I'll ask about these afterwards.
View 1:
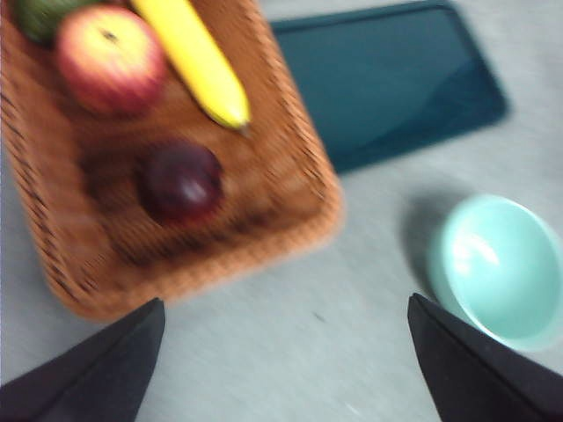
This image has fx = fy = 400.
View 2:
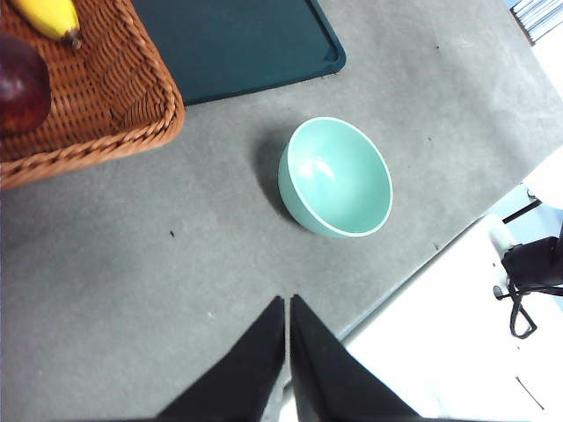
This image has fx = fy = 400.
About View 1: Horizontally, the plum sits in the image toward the left.
